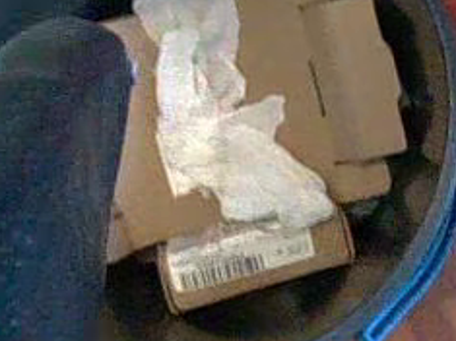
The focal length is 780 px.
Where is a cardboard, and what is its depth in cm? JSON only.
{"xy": [226, 264], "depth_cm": 51.1}
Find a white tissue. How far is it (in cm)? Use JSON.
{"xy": [220, 152], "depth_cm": 53.2}
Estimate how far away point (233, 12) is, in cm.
52.9
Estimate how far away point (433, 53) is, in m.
0.41
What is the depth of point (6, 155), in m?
0.07
